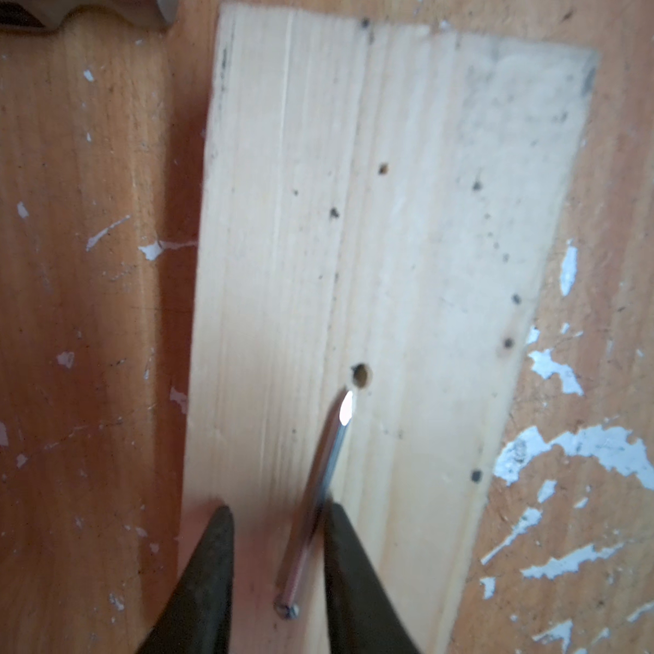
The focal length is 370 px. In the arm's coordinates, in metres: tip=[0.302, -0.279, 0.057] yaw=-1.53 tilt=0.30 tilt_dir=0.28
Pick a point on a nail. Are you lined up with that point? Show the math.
Nail: at (315, 497)
Spot straight below the gripper: (279, 518)
Error right in the picture ≈ 0.009 m
Error up in the picture ≈ 0.007 m
Picture right, in the arm's axes = (cos(yaw), sin(yaw)) = (cos(-1.53), sin(-1.53)) = (0.041, -0.999)
Picture up, in the arm's axes = (-sin(yaw), cos(yaw)) = (0.999, 0.041)
Move = error right · picture right + error up · picture up = 0.009 · (0.041, -0.999) + 0.007 · (0.999, 0.041) = (0.007, -0.009) m
Target = tip + move = (0.302, -0.279) + (0.007, -0.009) = (0.309, -0.288) m
Length of the move = √(0.007² + (-0.009)²) = 0.011 m
Lined up (within 0.02 m)? 0.011 < 0.02, so yes
